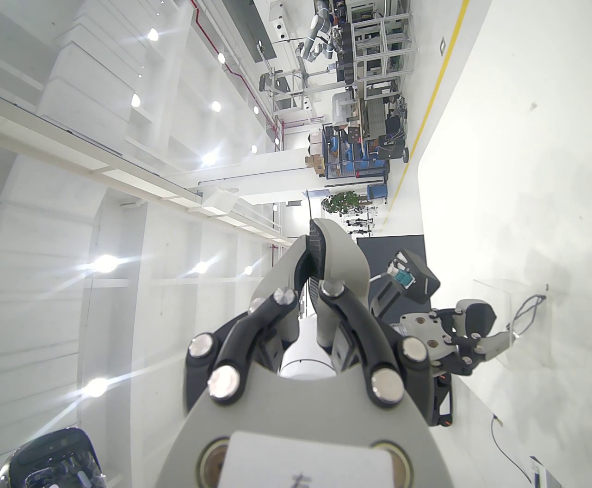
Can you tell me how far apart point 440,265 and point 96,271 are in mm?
3599

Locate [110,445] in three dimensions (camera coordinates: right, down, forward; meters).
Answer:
(-2.658, 2.849, 2.451)

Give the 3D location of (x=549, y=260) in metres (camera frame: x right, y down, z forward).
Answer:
(0.263, 0.032, 0.233)

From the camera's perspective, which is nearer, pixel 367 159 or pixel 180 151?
pixel 180 151

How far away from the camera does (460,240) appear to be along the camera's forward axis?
0.457m

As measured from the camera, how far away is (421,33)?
97.95 inches

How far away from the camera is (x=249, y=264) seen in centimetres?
528.1

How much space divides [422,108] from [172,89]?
3.584m

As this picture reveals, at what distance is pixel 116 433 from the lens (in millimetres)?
2486

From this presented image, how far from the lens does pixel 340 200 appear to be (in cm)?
518.8

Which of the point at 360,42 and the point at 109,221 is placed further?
the point at 360,42

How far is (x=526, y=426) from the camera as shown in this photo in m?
0.257

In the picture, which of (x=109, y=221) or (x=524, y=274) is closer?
(x=524, y=274)

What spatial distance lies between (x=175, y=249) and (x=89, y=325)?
58.81 inches

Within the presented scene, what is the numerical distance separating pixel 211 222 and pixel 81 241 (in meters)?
2.049

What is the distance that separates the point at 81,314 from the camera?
2.314 m

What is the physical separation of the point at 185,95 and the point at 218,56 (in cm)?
125.2

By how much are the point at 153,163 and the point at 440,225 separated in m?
3.852

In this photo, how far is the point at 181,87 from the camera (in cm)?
355.2

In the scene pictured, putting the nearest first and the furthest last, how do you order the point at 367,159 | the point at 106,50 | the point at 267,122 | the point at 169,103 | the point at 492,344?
1. the point at 492,344
2. the point at 106,50
3. the point at 169,103
4. the point at 367,159
5. the point at 267,122

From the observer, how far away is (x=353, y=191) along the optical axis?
16.736 feet

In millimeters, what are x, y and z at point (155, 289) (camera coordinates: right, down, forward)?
(-2269, 859, 3115)

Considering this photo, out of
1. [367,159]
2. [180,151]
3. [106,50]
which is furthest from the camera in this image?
[367,159]
